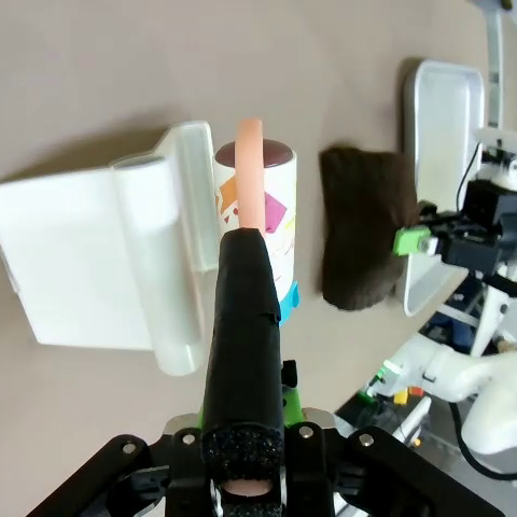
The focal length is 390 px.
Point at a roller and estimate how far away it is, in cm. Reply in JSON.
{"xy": [262, 206], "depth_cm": 16.1}
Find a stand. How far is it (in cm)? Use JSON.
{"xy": [78, 264], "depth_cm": 19.4}
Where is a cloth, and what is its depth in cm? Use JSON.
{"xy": [367, 228], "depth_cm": 34.6}
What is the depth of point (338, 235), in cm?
36.7
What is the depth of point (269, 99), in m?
0.29
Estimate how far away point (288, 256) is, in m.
0.19
